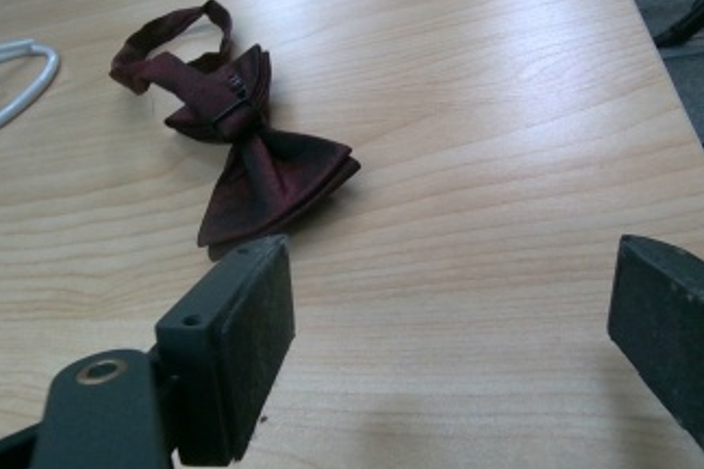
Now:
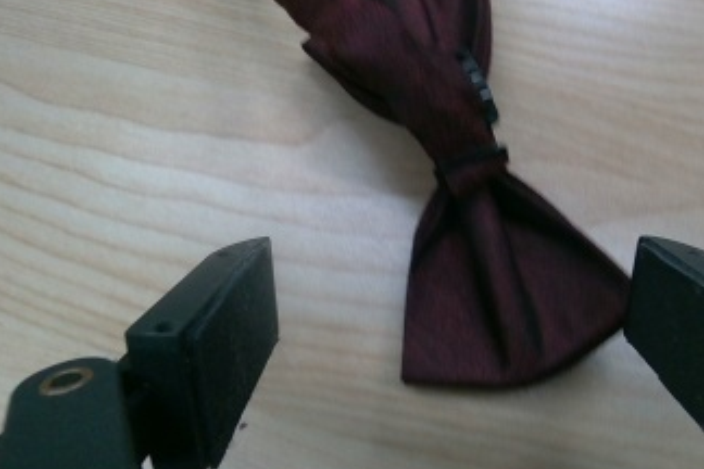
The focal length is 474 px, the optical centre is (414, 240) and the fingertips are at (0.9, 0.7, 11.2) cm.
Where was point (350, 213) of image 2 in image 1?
[192, 197]
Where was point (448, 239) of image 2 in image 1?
[236, 176]
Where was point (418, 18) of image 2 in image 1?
[223, 78]
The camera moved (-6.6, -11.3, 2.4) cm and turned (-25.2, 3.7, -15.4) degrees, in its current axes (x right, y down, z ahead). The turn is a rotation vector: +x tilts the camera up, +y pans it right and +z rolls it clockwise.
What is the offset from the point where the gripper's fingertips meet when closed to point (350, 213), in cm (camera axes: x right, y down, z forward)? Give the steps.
Same point in image 1: (192, 197)
Lens distortion: small
Without the rotation = (192, 197) rotated by (25.2, -3.7, 15.4) degrees = (162, -124)
Shift in y = -124 - 213 = -337 px
Pixels from centre = -124 - 240 = -364 px
Depth = (focal length · move down - pixels from centre · move ahead) / shift = (474 · (-11.3) - (-364) · 2.4) / (-337) = (-5356.2 - (-873.6)) / (-337) = -4482.6 / (-337) = 13.3 cm
Right of the camera = (x - centre x) · depth / focal length = (350 - 414) · 13.3 / 474 = -1.8 cm
Down from the camera = (y - centre y) · depth / focal length = (213 - 240) · 13.3 / 474 = -0.8 cm
Offset = (right, down, depth) - fingertips = (-1.8, -0.8, 13.3) - (0.9, 0.7, 11.2) = (-2.7, -1.5, 2.1) cm
Would closing now pinch that exact spot? no
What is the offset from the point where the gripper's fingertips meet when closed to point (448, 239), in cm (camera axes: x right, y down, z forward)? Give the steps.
Same point in image 1: (236, 176)
Lens distortion: small
Without the rotation = (236, 176) rotated by (25.2, -3.7, 15.4) degrees = (220, -136)
Shift in y = -136 - 239 = -375 px
Pixels from centre = -136 - 240 = -376 px
Depth = (focal length · move down - pixels from centre · move ahead) / shift = (474 · (-11.3) - (-376) · 2.4) / (-375) = (-5356.2 - (-902.4)) / (-375) = -4453.8 / (-375) = 11.9 cm
Right of the camera = (x - centre x) · depth / focal length = (448 - 414) · 11.9 / 474 = 0.9 cm
Down from the camera = (y - centre y) · depth / focal length = (239 - 240) · 11.9 / 474 = 0.0 cm
Offset = (right, down, depth) - fingertips = (0.9, 0.0, 11.9) - (0.9, 0.7, 11.2) = (0.0, -0.7, 0.7) cm
Would closing now pinch that exact spot? maybe
